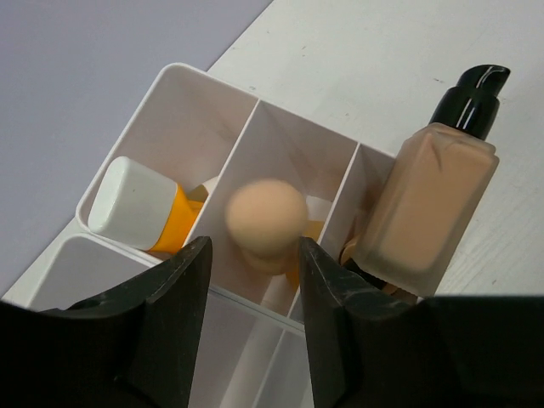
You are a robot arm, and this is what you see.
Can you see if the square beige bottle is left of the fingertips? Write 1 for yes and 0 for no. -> 0
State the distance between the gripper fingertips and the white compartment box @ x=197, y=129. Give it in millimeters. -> 89 millimetres
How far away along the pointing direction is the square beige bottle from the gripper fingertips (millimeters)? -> 17 millimetres
